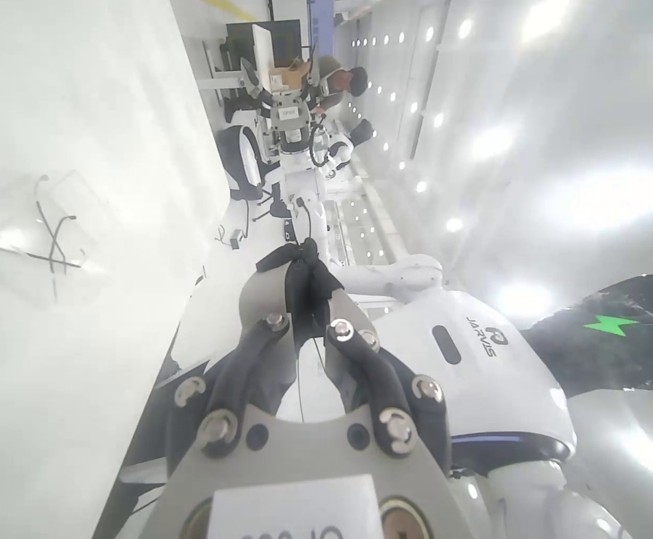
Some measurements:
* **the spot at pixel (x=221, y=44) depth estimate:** 2.30 metres.
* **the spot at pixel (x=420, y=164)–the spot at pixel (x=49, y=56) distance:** 5.88 metres.
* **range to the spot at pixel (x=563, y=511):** 0.31 metres.
